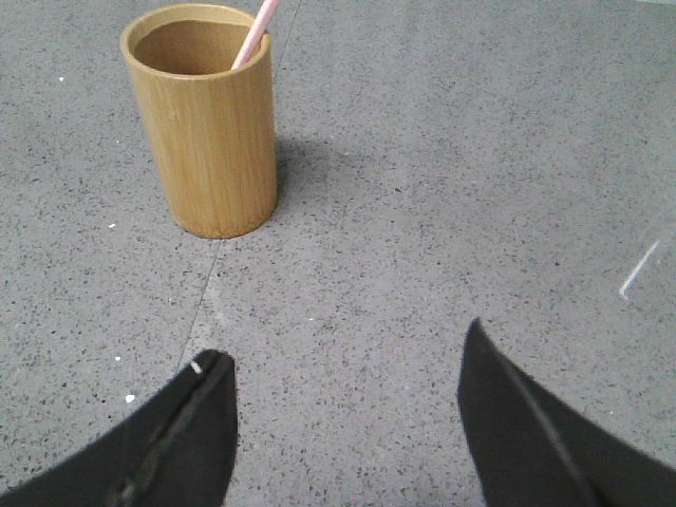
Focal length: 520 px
### The bamboo holder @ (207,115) — how far ahead of the fingertips along the approach axis in centimeters? Roughly is fine.
20

### How far is the bamboo holder displaced sideways from the gripper fingers in centimeters? Roughly is fine.
left by 7

### Give the up/down error between the gripper's forward axis and the bamboo holder, measured in the wrist camera view. Report lengths in centimeters. Roughly is fine.
up by 3

